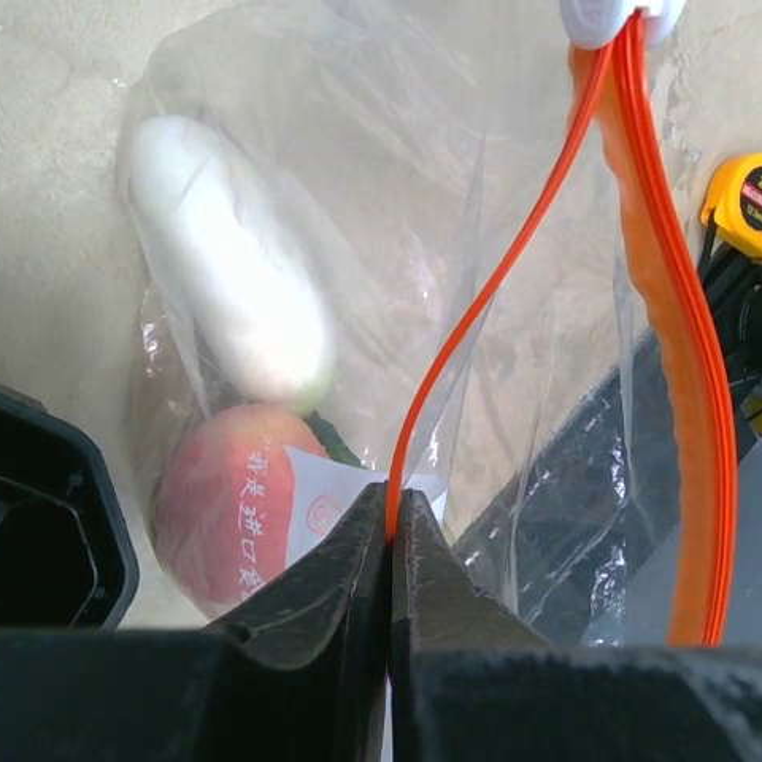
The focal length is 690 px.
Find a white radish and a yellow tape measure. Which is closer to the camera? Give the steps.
White radish: pixel (223, 253), depth: about 26.1 cm
Yellow tape measure: pixel (746, 205), depth: about 42.6 cm
Comparison: 26.1 < 42.6
Closer: white radish
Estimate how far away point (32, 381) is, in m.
0.28
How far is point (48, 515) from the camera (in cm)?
22.5
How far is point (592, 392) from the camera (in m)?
0.42
